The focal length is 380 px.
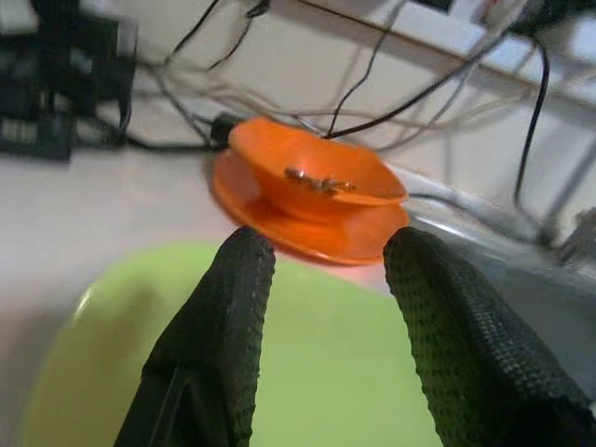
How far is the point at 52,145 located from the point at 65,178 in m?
0.035

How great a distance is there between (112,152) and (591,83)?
570 millimetres

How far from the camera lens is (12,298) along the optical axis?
194 millimetres

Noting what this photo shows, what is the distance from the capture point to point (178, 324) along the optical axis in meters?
0.066

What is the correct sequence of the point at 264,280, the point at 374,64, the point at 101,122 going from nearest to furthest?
the point at 264,280, the point at 101,122, the point at 374,64

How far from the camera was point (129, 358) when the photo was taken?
0.176 m

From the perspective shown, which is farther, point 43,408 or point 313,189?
point 313,189

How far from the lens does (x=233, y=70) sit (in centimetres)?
54.4

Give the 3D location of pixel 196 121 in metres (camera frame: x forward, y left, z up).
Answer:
(0.526, 0.149, 0.151)

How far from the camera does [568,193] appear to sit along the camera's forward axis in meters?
0.548

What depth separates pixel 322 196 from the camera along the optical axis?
0.321 m

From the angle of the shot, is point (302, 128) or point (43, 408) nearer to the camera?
point (43, 408)

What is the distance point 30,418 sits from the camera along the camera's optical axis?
0.446 ft

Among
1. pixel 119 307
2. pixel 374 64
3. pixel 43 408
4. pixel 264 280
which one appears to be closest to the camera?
pixel 264 280

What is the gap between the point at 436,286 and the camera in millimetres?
73

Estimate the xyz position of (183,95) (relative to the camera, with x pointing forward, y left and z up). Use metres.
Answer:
(0.554, 0.175, 0.199)

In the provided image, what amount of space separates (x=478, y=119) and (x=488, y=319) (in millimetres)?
539

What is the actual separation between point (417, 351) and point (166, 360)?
0.170ft

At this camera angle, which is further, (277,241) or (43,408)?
(277,241)

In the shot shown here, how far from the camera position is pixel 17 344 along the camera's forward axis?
6.87 inches

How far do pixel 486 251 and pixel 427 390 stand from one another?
47.3 centimetres

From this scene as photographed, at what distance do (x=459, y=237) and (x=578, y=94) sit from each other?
231mm

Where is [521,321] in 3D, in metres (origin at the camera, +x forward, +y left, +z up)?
(0.063, -0.037, -0.016)
